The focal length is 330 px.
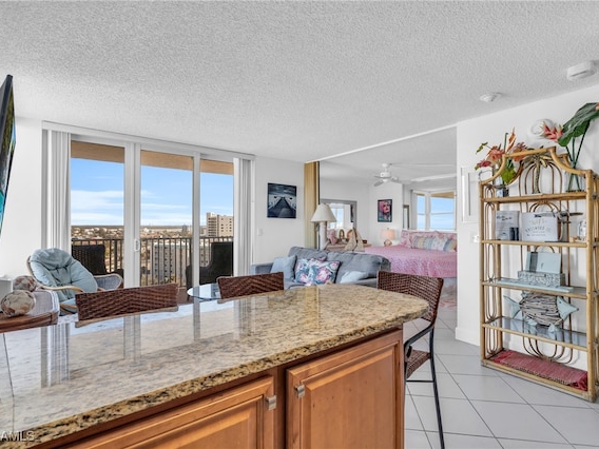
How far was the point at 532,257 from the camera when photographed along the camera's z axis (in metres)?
2.75

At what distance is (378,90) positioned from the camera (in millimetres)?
2633

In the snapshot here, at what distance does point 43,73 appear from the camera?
7.70ft

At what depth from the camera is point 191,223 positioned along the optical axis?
4.65 meters

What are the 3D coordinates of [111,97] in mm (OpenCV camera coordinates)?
(-1589, -1073, 2803)

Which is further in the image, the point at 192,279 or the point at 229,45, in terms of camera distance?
the point at 192,279

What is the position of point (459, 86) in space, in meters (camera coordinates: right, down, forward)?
(1.24, -1.06, 2.57)

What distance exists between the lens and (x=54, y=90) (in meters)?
2.66

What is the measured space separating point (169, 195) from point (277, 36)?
10.4ft

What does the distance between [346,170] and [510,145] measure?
3.90 m

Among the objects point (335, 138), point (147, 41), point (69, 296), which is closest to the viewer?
point (147, 41)

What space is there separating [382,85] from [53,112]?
10.0 ft

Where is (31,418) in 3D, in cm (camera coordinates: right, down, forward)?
(-45, 32, 55)

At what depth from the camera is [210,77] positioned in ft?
7.91

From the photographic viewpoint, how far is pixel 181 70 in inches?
90.4

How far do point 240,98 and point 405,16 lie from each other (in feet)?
4.99

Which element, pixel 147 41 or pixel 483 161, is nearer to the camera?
pixel 147 41

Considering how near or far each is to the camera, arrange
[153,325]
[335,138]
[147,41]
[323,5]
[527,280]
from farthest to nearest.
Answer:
[335,138], [527,280], [147,41], [323,5], [153,325]

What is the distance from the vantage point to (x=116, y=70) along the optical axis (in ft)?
7.52

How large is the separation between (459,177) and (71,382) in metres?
3.64

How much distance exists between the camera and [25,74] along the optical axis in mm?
2362

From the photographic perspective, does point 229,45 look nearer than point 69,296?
Yes

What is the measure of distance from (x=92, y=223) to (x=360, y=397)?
3.96 m
